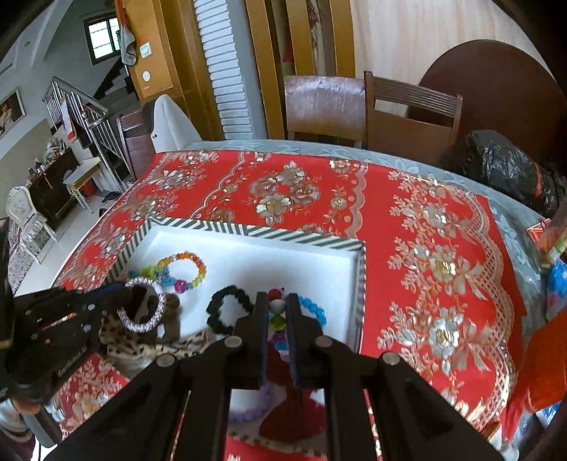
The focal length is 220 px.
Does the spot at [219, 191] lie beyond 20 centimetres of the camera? Yes
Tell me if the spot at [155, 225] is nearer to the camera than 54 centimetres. Yes
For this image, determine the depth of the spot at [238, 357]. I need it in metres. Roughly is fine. 0.07 metres
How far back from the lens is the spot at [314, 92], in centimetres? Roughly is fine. 75 centimetres
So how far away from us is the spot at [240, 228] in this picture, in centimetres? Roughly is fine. 28 centimetres
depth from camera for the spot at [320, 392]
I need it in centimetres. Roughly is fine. 16 centimetres
